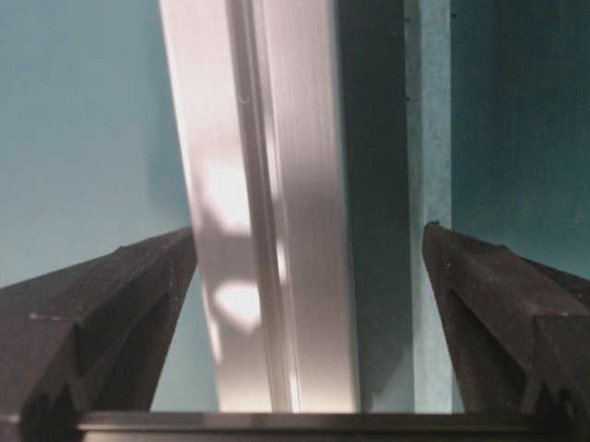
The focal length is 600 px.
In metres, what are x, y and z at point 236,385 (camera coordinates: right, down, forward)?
(-0.011, 0.032, 0.124)

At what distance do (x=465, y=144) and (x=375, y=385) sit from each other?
80 mm

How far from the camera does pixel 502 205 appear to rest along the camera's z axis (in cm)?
16.4

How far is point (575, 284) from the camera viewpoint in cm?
10.3

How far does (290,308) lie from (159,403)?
0.100 metres

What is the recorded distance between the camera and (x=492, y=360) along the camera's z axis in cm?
12.2

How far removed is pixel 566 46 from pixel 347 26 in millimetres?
54

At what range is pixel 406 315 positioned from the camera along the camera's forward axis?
0.178 metres

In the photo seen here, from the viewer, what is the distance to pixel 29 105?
163 millimetres

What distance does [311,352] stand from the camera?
4.73 inches

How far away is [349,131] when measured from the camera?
0.522 feet

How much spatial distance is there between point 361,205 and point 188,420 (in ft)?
0.331

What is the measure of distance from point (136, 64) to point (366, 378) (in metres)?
0.115

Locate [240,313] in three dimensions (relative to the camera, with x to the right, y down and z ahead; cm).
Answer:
(-1.0, 1.6, 11.8)

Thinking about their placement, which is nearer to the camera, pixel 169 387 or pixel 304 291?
pixel 304 291

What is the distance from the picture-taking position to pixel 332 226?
0.110 metres

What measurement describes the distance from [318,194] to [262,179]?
0.037 ft

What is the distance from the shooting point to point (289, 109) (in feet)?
0.340

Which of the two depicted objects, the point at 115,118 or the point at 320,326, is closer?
the point at 320,326

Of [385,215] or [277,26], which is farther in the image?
[385,215]

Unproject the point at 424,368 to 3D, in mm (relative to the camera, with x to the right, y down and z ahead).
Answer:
(41, 43, 185)
